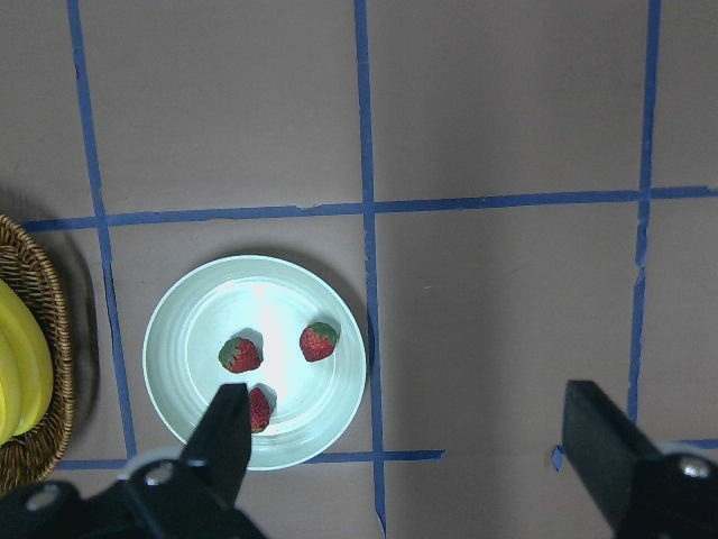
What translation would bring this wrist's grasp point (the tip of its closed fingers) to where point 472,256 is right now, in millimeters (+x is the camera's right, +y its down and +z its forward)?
(82, -49, 310)

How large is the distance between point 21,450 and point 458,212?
1.522 ft

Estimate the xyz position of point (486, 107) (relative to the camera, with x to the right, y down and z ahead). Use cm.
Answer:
(10.1, -13.7, 44.7)

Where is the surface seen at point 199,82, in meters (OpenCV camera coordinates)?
(-0.145, -0.159, 0.449)

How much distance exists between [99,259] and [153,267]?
5.0 centimetres

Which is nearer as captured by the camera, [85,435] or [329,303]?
[329,303]

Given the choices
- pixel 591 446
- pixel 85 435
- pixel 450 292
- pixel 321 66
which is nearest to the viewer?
pixel 591 446

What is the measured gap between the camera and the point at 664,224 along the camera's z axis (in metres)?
0.460

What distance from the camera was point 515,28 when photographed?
1.428ft

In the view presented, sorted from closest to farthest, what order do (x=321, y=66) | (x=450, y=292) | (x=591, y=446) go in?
(x=591, y=446) → (x=321, y=66) → (x=450, y=292)

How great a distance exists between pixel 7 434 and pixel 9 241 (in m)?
0.163

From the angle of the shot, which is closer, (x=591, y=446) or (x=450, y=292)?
(x=591, y=446)

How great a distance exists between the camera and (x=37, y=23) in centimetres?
44.3

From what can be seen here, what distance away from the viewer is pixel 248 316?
48.0 cm

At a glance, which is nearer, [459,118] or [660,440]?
[459,118]

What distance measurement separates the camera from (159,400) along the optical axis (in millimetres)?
475

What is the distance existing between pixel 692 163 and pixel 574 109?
0.114 metres

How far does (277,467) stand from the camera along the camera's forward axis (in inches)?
18.87

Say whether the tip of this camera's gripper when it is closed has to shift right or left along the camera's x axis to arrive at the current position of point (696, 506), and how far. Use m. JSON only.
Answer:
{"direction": "right", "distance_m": 0.045}

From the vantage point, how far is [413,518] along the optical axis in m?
0.516

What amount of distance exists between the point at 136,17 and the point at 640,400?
1.847 feet

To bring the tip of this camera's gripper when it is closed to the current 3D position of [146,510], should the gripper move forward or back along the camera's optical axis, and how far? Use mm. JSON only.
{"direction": "back", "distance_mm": 69}

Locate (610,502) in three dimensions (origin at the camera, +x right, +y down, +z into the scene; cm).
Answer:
(5.4, 5.3, 11.7)

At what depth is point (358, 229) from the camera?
1.534ft

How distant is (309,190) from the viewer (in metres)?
0.463

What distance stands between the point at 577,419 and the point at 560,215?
13.95 inches

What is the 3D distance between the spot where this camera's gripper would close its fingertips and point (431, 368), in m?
0.337
